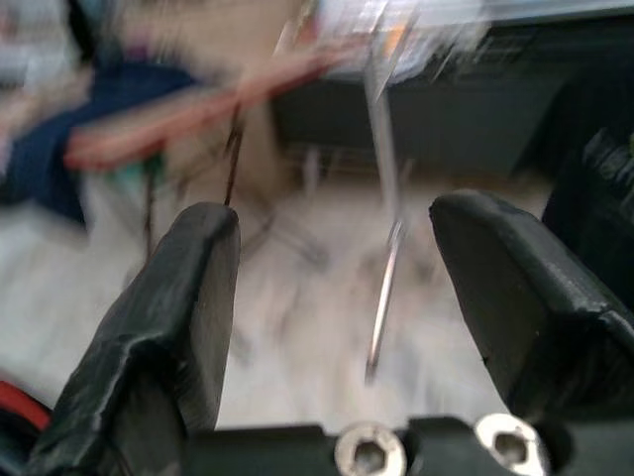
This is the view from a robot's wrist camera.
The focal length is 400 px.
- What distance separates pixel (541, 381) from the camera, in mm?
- 67 mm
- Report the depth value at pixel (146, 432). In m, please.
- 0.061 m
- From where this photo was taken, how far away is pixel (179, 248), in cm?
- 7.0 cm
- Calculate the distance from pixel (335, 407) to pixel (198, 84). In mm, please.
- 766 mm
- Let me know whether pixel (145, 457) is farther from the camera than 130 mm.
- No
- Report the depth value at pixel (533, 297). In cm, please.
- 6.3 cm
